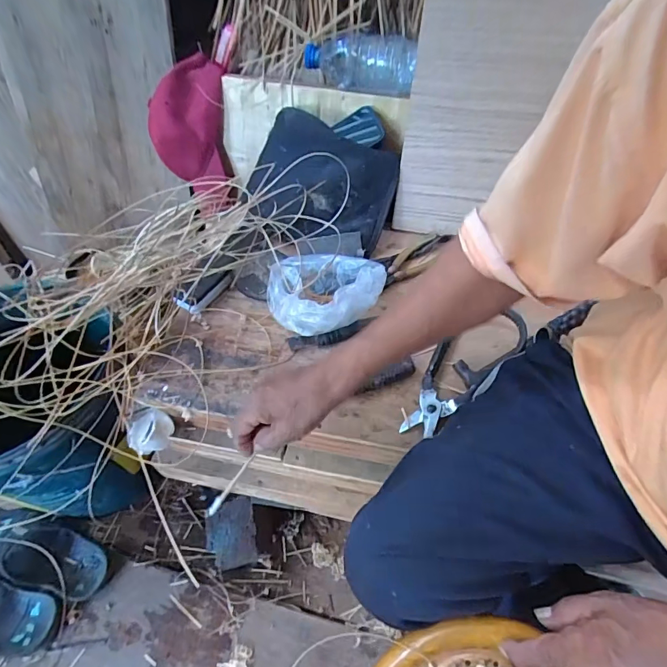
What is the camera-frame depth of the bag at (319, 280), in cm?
58.2
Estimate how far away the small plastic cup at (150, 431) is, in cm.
52.4
